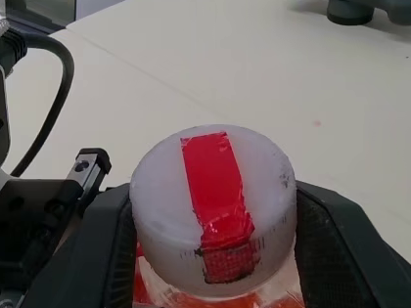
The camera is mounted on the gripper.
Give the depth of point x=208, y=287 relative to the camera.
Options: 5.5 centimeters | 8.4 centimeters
8.4 centimeters
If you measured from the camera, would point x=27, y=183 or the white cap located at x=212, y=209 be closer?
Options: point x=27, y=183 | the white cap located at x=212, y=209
the white cap located at x=212, y=209
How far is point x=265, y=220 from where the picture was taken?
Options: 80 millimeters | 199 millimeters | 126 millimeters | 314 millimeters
80 millimeters
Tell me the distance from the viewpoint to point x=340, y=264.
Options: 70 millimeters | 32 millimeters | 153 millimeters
70 millimeters
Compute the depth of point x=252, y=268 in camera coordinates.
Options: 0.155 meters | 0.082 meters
0.082 meters
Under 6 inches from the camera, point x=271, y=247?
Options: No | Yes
Yes
